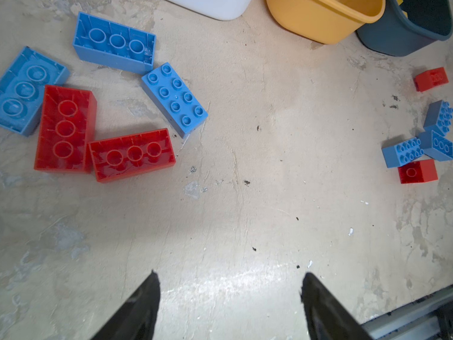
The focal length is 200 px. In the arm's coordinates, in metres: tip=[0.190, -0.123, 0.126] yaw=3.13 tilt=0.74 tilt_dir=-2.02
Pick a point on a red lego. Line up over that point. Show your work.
Red lego: at (69, 105)
Going straight down, the gripper lands at: (187, 243)
Offset right in the image ≈ -0.105 m
Offset up in the image ≈ 0.112 m
Image right, in the arm's axes = (cos(yaw), sin(yaw)) = (cos(3.13), sin(3.13)) = (-1.000, 0.012)
Image up, in the arm's axes = (-sin(yaw), cos(yaw)) = (-0.012, -1.000)
Move = offset right × image right + offset up × image up = -0.105 × (-1.000, 0.012) + 0.112 × (-0.012, -1.000) = (0.104, -0.113) m
Goal = tip + move = (0.190, -0.123) + (0.104, -0.113) = (0.294, -0.236) m
Distance to move = √(0.104² + (-0.113)²) = 0.154 m
Already lined up (within 0.02 m)? 0.154 ≥ 0.02, so no
